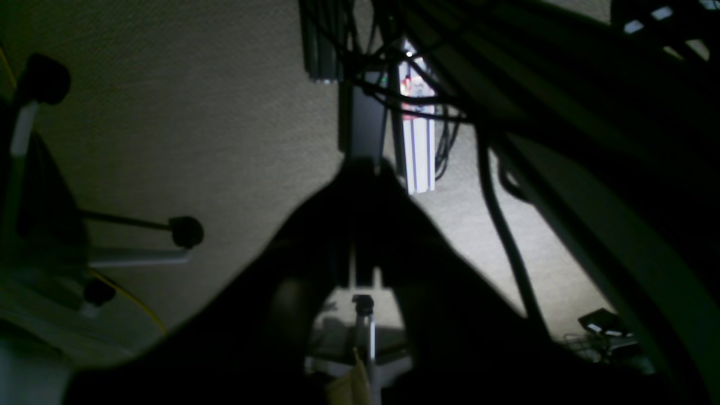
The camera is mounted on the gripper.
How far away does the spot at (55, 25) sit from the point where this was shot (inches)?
15.6 in.
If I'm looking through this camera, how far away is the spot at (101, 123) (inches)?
18.9 in.
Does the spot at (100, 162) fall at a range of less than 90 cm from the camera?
Yes.
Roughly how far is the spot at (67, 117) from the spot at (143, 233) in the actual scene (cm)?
24.4 cm.
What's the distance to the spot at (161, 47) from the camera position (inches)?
16.6 in.
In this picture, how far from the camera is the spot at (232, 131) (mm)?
501 mm.
